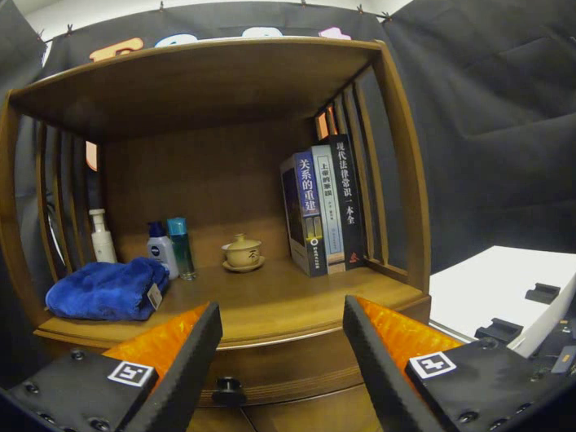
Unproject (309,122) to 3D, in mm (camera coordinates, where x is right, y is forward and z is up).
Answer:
(57, 662, 280)

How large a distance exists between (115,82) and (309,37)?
27.8 cm

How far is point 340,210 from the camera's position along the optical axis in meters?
0.473

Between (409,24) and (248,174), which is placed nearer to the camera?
(248,174)

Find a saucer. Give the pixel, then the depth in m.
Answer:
(244, 269), 0.549 m

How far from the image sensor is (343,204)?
0.473 m

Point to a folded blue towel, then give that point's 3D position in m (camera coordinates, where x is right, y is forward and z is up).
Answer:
[107,290], at (-0.253, 0.303, -0.128)

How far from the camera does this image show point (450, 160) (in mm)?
1098

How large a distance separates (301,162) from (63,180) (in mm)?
463

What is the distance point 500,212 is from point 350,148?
0.946 metres

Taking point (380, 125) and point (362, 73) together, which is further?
point (380, 125)

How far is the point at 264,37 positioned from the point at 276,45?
0.019 metres

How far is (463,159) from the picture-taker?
103.9 cm

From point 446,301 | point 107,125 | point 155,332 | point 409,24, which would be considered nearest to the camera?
point 155,332

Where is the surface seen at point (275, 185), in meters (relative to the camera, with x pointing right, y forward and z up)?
(-0.030, 0.655, 0.086)

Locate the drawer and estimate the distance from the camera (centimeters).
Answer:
[280,370], 27.9 centimeters

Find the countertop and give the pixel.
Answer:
(273, 308)

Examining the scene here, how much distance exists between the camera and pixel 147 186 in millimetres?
593

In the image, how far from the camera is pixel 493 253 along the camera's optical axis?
0.684 metres

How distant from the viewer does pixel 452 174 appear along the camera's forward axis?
43.14 inches

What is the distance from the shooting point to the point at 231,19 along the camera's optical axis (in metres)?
0.917
